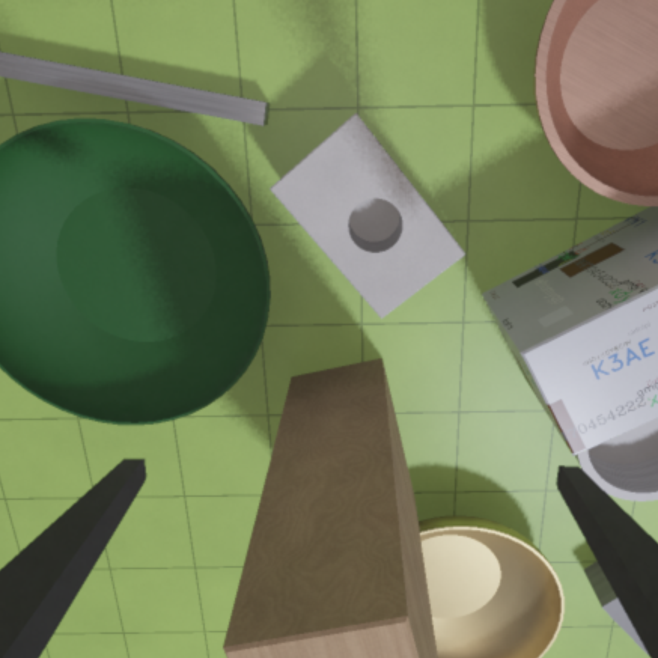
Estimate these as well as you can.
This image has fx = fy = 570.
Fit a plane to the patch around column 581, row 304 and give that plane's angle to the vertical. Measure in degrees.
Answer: 0
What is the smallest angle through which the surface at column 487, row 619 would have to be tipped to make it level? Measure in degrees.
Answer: 23
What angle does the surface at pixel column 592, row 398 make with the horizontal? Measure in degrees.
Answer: 0
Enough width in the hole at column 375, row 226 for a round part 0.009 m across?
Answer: yes
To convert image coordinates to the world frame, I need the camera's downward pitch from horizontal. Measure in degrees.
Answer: 69
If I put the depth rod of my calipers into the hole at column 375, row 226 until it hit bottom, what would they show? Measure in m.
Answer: 0.019
